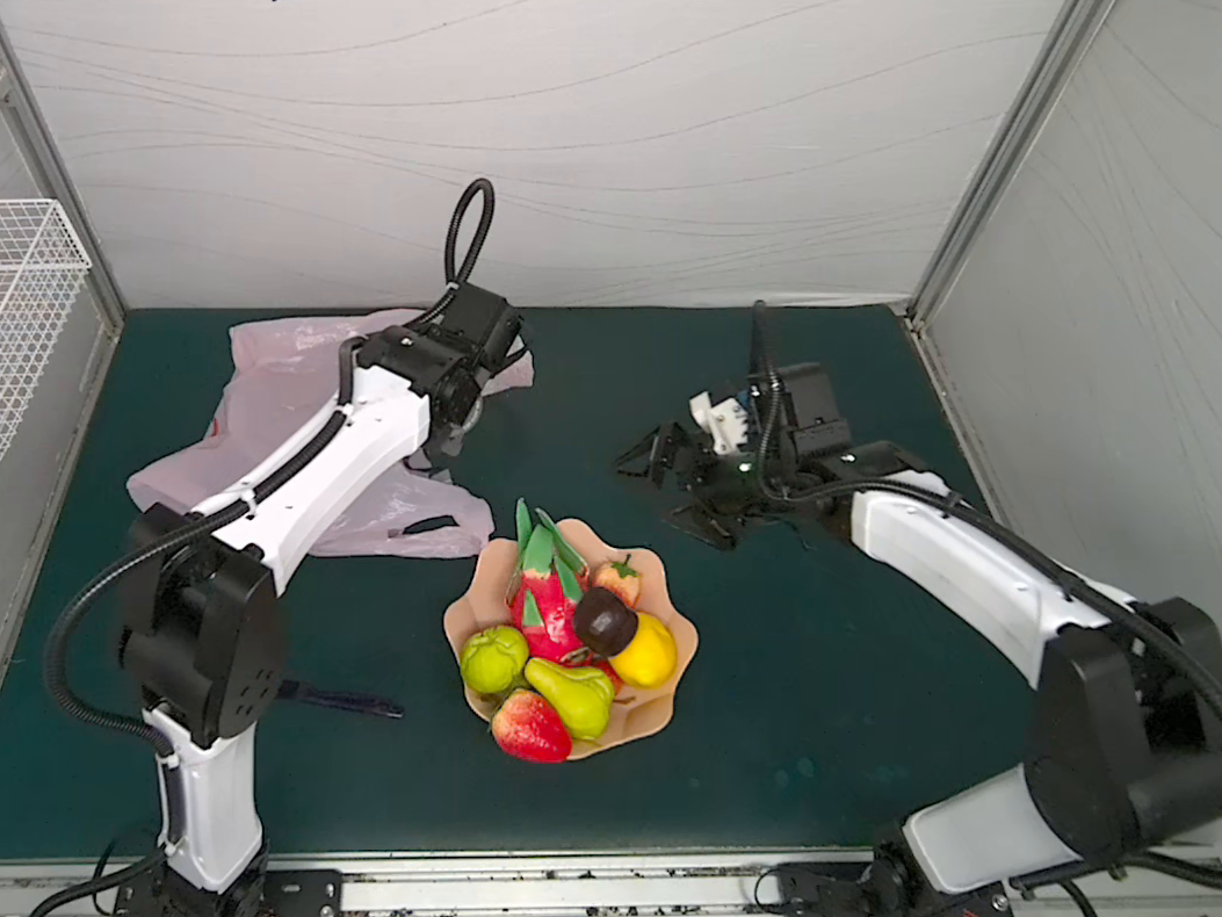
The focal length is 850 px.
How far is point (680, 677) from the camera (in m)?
0.845
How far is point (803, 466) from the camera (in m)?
0.690
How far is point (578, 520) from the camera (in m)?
0.947
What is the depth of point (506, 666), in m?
0.810
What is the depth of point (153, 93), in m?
1.010
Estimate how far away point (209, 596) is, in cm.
47.9
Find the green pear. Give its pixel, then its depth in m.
(581, 698), 0.804 m
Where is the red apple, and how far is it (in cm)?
(523, 721), 77.0 cm
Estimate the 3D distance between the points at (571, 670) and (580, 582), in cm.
9.9
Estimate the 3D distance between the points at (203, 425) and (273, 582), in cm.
67.6
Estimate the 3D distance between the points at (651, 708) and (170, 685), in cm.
49.8
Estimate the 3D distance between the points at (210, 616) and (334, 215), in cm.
73.3
